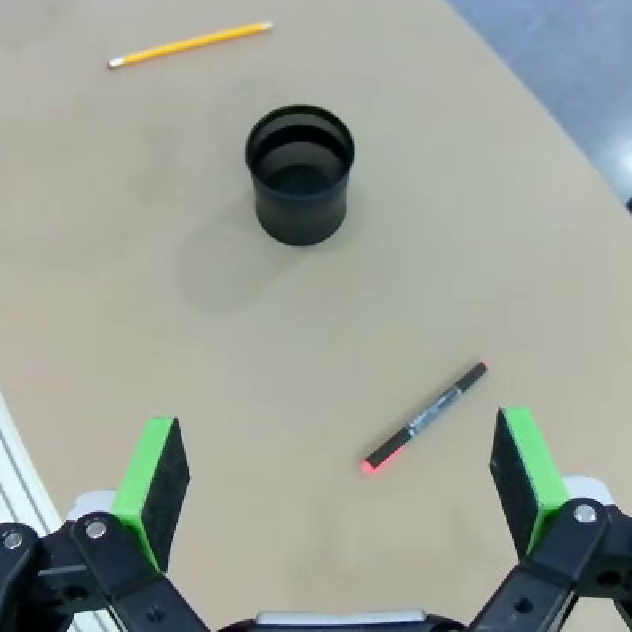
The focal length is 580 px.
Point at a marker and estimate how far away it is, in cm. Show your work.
Position in the image: (373, 463)
Edges: (364, 471), (484, 363)
Size in pixels = sqrt((484 - 364)^2 + (471 - 363)^2) = 161 px
True size ≈ 13.4 cm
Depth = focal length * true size / size in pixels = 580 * 13.4 / 161 = 48.3 cm
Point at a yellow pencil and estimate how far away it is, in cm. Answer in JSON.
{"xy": [199, 40], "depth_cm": 57.7}
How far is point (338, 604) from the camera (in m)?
0.409
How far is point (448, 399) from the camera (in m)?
0.460
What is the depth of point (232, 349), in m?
0.476
